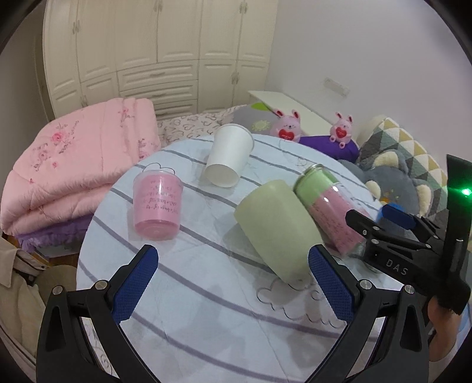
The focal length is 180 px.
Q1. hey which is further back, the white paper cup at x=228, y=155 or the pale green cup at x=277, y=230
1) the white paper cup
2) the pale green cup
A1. 1) the white paper cup

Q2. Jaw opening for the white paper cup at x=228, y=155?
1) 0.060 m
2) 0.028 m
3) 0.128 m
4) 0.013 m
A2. 1) 0.060 m

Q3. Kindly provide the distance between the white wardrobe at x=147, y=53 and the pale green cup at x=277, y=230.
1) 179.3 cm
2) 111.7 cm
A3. 1) 179.3 cm

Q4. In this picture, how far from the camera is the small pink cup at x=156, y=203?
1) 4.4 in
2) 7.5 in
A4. 2) 7.5 in

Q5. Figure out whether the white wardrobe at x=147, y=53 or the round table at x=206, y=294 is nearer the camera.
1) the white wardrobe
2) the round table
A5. 2) the round table

